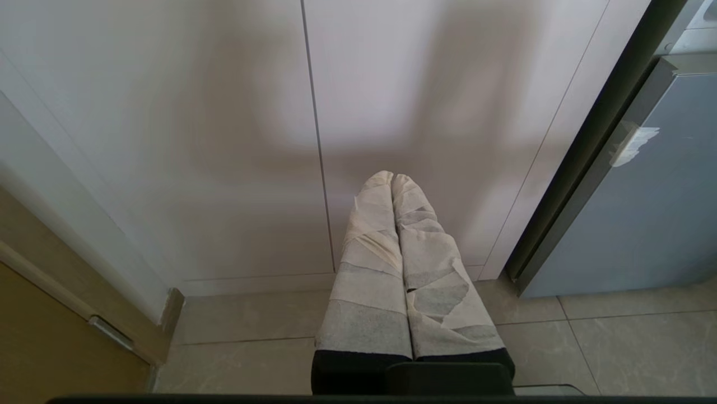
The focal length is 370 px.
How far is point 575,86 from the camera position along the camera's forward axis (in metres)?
0.658

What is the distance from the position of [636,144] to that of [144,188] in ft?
3.170

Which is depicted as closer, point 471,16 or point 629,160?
point 471,16

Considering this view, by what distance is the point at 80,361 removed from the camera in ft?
2.378

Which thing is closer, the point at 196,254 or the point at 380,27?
the point at 380,27

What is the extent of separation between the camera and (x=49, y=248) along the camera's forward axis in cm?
64.4

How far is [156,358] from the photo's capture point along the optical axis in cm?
98.1

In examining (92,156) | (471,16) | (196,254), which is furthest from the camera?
(196,254)

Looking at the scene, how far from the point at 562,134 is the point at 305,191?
21.77 inches

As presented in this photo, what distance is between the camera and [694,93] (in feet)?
1.934

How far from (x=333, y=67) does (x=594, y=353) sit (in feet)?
3.604

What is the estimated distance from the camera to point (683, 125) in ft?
2.103

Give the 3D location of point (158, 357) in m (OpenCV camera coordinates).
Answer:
(-0.544, 0.418, 0.988)

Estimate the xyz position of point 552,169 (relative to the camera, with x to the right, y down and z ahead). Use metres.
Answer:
(0.438, -0.077, 0.825)

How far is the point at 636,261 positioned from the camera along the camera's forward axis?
101.6 centimetres

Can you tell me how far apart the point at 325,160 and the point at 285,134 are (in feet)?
0.333

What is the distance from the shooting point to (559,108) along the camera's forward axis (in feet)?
2.278

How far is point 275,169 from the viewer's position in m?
0.761

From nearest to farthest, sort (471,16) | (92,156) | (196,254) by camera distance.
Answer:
(471,16)
(92,156)
(196,254)

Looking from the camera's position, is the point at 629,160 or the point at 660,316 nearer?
the point at 629,160

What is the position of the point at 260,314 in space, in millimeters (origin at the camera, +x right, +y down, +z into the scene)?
(-302, 339, 1123)

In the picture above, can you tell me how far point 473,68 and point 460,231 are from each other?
1.591ft

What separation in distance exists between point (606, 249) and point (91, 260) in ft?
4.008
